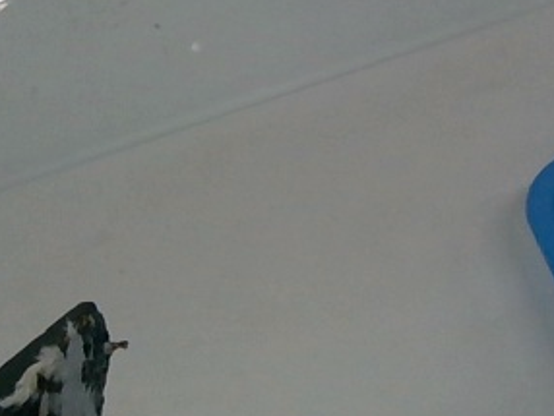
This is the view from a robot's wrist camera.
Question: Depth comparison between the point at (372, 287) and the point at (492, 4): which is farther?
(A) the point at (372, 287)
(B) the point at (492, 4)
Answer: (B) the point at (492, 4)

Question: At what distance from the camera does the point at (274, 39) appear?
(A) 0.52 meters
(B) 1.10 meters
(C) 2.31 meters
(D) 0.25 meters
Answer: (A) 0.52 meters

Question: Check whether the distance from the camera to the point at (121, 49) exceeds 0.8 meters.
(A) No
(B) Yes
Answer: (A) No

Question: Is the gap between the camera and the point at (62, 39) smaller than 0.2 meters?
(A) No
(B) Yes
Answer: (A) No

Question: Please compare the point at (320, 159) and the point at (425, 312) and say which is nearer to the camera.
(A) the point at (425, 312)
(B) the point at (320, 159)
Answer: (A) the point at (425, 312)

